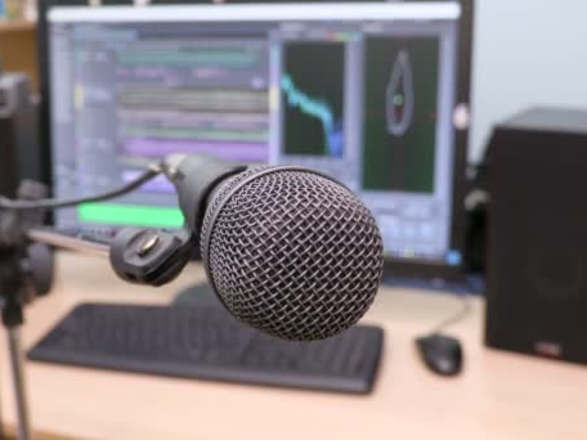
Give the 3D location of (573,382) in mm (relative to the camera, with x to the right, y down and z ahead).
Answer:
(312, 182, 962)

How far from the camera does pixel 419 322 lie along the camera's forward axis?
3.71 feet

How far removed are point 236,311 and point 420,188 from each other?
681 mm

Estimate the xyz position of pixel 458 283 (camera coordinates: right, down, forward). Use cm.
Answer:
(25, 9, 128)

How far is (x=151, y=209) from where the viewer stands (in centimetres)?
120

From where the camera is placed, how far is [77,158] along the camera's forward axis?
1.23 metres

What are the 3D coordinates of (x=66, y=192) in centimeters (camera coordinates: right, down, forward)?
(-34, -4, 125)

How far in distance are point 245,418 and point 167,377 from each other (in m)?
0.13

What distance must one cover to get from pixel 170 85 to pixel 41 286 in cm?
50

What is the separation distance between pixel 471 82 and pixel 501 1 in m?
0.34

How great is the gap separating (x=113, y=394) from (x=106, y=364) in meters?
0.06

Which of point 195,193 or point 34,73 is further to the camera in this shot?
point 34,73

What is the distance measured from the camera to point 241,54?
1.13m

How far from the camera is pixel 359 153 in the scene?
3.65ft

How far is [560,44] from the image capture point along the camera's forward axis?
131 centimetres

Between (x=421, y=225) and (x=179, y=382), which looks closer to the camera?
(x=179, y=382)

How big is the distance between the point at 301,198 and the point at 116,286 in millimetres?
862

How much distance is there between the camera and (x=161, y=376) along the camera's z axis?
961 mm

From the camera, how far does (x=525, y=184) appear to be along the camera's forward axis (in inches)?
39.0

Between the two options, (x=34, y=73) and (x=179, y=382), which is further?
(x=34, y=73)

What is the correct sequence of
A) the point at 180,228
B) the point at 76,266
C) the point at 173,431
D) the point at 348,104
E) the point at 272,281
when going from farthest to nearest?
the point at 76,266, the point at 348,104, the point at 173,431, the point at 180,228, the point at 272,281

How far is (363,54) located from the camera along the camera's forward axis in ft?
3.57

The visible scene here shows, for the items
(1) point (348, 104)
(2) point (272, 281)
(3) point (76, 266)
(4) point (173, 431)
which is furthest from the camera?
(3) point (76, 266)
